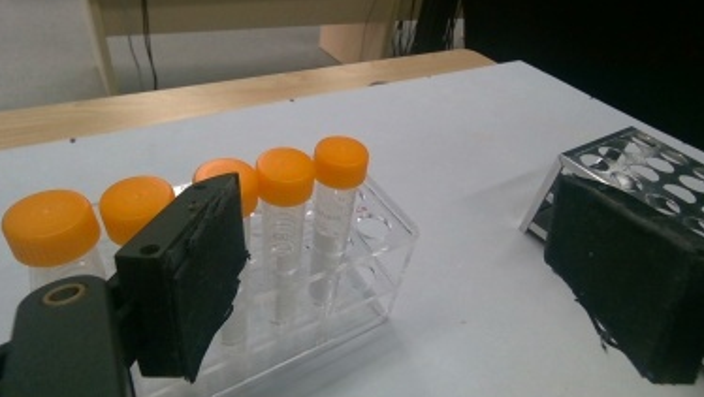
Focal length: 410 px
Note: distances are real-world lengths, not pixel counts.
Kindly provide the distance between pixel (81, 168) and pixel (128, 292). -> Approx. 12in.
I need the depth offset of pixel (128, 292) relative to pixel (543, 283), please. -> Approx. -9in.
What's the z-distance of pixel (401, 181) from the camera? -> Approx. 14in.
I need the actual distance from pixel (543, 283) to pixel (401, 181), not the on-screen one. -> Approx. 5in.
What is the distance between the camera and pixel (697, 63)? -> Approx. 35in.
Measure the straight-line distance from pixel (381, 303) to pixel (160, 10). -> Approx. 57in.
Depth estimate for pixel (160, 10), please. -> Approx. 53in.
